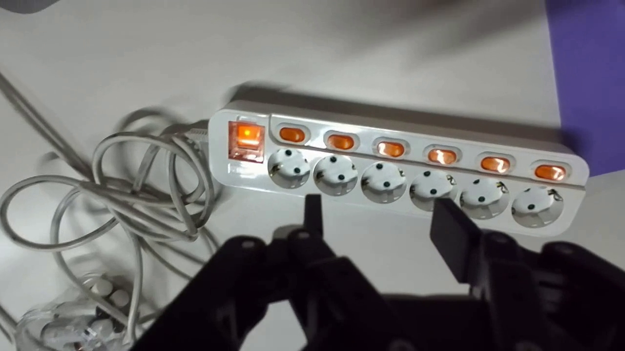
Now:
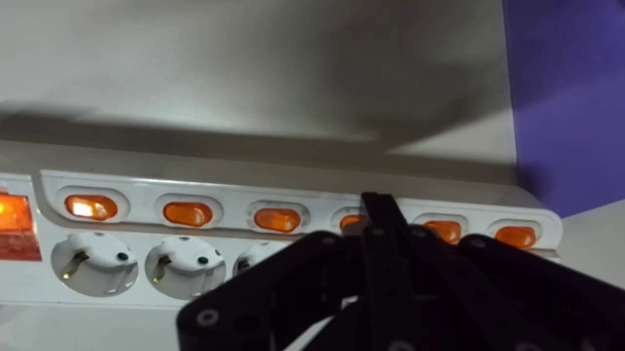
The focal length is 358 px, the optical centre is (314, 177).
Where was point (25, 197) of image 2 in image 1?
[263, 126]
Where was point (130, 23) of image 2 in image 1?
[319, 37]
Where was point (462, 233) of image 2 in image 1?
[510, 167]
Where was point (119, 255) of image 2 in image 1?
[295, 169]
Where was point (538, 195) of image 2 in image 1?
[578, 151]
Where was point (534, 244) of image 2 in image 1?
[565, 180]
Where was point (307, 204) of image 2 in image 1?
[409, 140]
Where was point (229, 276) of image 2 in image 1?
[359, 183]
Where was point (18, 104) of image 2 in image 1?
[255, 81]
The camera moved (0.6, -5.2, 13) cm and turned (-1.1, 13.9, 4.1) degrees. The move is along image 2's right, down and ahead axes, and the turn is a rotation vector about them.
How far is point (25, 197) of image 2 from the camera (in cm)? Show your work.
Same point in image 1: (263, 126)
Lens distortion: small
With the camera's turn undone = (263, 126) rotated by (1.1, -13.9, -4.1) degrees = (165, 122)
Shift in x = 165 - 25 = 140 px
Pixels from centre = 165 - 314 = -149 px
Depth = (focal length * move right - pixels from centre * move ahead) / shift = (358 * 0.6 - (-149) * 13) / 140 = (214.8 - (-1937)) / 140 = 2151.8 / 140 = 15.4 cm
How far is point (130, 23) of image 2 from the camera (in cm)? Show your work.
Same point in image 1: (319, 37)
Lens distortion: small
With the camera's turn undone = (319, 37) rotated by (1.1, -13.9, -4.1) degrees = (220, 28)
Shift in x = 220 - 130 = 90 px
Pixels from centre = 220 - 314 = -94 px
Depth = (focal length * move right - pixels from centre * move ahead) / shift = (358 * 0.6 - (-94) * 13) / 90 = (214.8 - (-1222)) / 90 = 1436.8 / 90 = 16.0 cm
